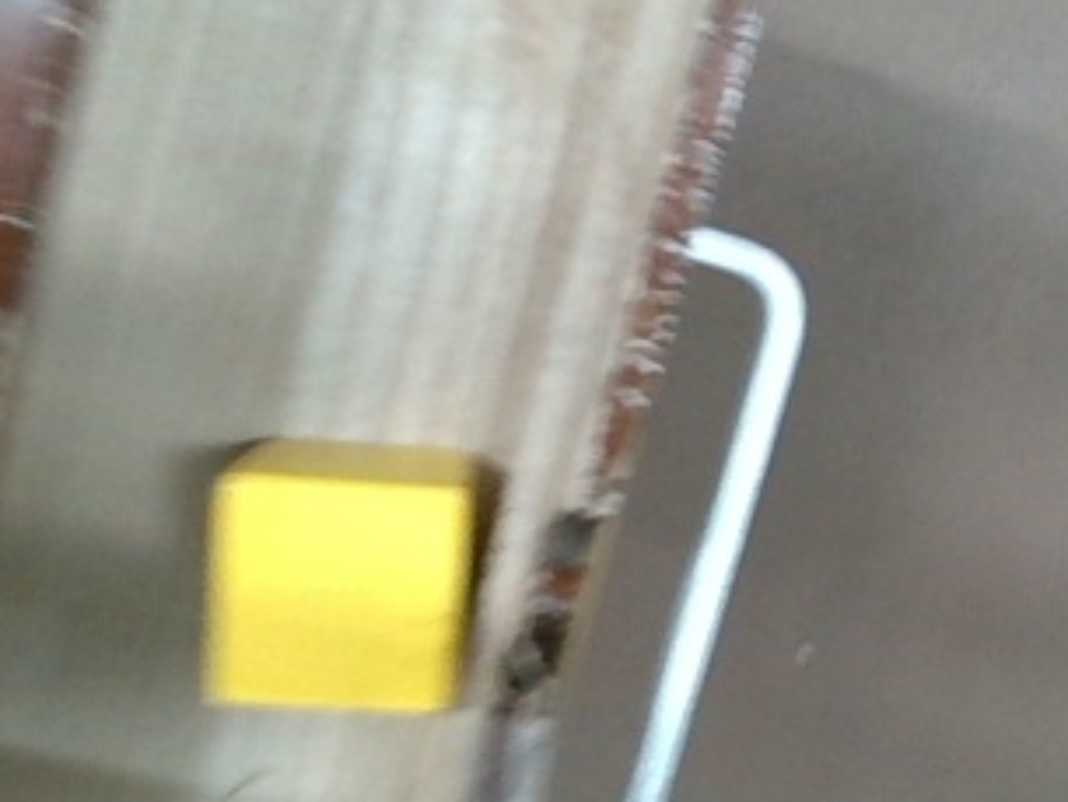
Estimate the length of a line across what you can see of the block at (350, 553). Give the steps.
Physical span ~ 5.8 cm
Opposite edges: (343, 712), (355, 447)
Span in pixels = sqrt((355 - 343)**2 + (712 - 447)**2) = 265 px
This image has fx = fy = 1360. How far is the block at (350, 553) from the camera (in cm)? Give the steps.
Depth = focal length * physical span / span in pixels = 1360 * 5.8 / 265 = 29.8 cm
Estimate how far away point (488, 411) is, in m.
0.32
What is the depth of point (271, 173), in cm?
31.0
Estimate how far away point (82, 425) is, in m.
0.31
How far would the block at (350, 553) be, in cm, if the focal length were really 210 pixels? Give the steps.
Depth = focal length * physical span / span in pixels = 210 * 5.8 / 265 = 4.6 cm
